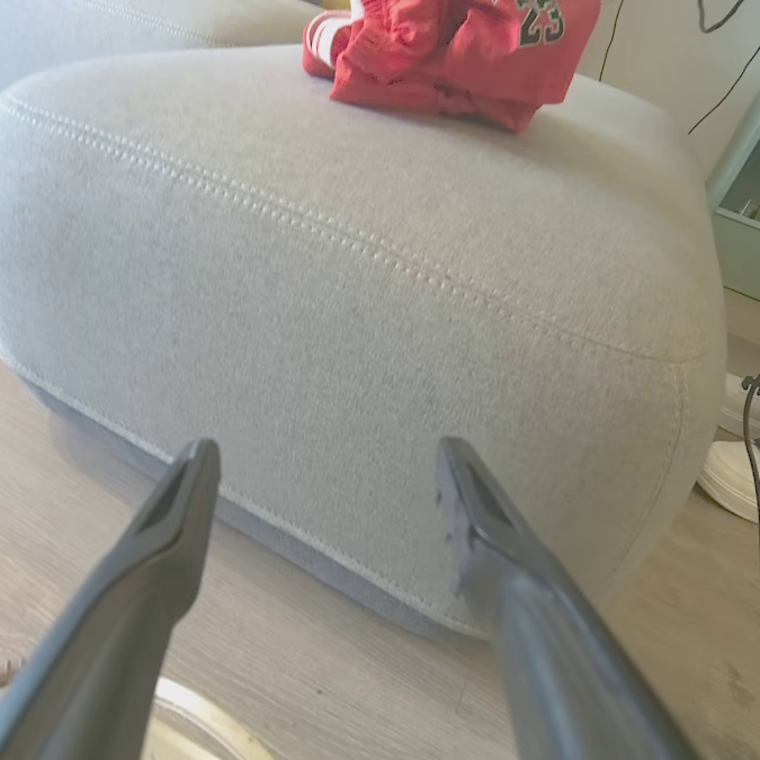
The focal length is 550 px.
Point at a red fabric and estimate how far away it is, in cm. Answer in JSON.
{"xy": [454, 57], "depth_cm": 37.6}
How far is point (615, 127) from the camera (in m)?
0.576
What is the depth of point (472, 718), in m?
0.453
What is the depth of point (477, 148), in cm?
38.1
